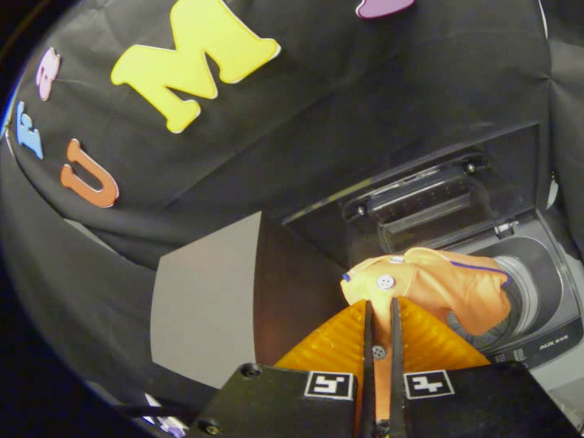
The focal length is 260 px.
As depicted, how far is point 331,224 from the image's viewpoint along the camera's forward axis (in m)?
0.371

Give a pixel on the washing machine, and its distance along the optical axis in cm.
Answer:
(547, 308), 22.4 cm

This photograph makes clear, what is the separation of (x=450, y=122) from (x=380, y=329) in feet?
2.301

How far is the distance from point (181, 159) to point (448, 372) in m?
0.723

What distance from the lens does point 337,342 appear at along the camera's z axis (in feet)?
0.317

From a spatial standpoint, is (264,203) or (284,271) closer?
(284,271)

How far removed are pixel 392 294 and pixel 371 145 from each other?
621 mm

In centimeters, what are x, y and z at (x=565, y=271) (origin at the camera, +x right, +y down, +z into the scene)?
(37.0, 10.5, 20.9)

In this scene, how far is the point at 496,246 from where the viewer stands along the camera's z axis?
0.321 m

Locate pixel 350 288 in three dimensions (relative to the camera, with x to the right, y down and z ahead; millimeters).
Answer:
(31, 46, 143)

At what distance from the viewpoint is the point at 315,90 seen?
0.522m

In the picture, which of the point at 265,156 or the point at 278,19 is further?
the point at 265,156

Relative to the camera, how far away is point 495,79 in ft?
1.299

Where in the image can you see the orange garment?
(439, 284)

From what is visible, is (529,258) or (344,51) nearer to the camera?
(529,258)

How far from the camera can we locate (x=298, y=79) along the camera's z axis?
496 millimetres

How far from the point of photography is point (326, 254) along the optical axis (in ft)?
1.479

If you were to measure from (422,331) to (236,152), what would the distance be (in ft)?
2.102

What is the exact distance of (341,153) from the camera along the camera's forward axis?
0.680m
